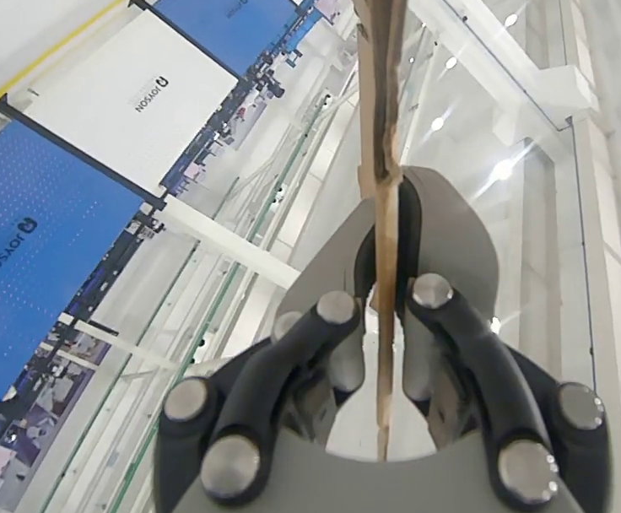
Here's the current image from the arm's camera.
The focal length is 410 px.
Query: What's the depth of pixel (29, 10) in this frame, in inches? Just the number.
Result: 87.7
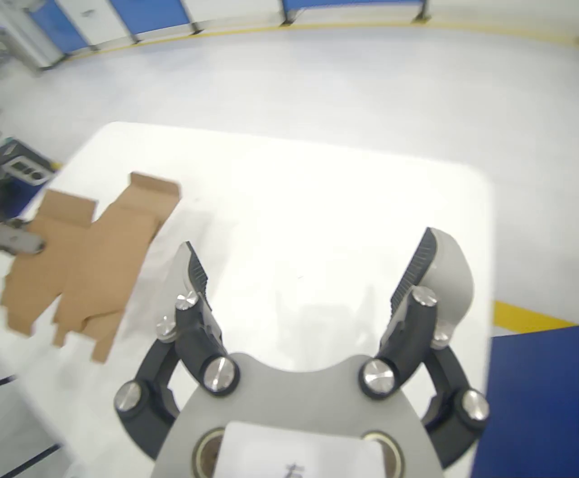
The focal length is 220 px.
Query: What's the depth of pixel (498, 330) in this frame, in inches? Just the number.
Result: 30.8
